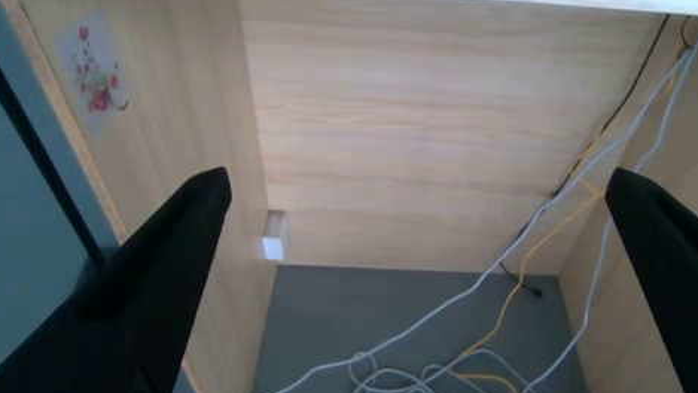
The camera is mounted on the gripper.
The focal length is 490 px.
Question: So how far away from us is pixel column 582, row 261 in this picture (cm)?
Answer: 111.3 centimeters

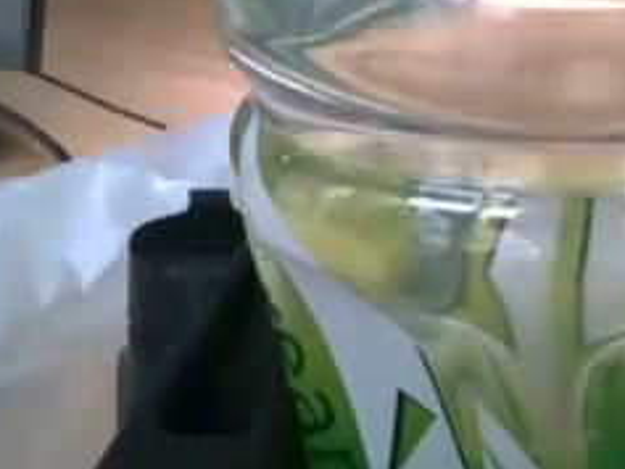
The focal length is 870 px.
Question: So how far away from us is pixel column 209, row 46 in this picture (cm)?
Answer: 55.1 centimeters

